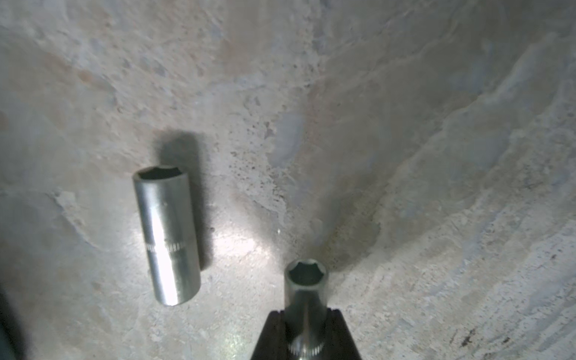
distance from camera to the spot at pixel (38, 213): 10.3 cm
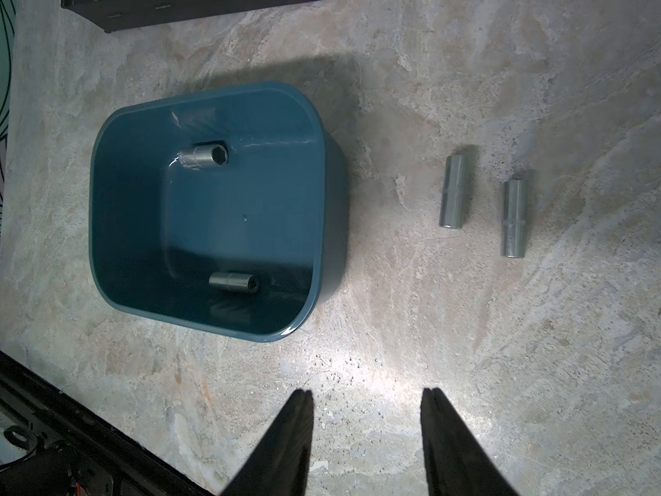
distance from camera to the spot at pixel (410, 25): 20.3 cm
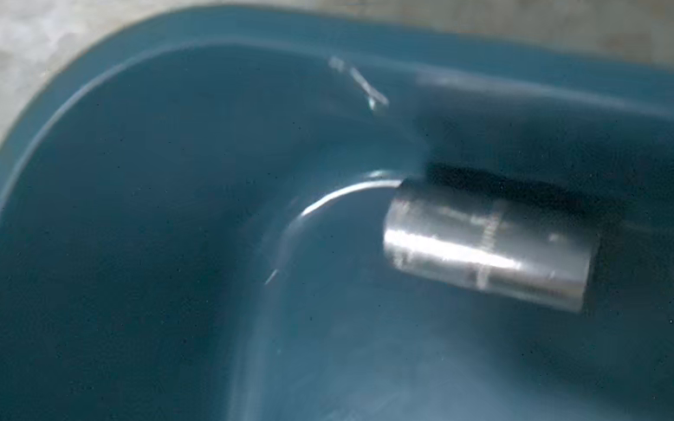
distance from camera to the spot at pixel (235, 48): 9.5 cm
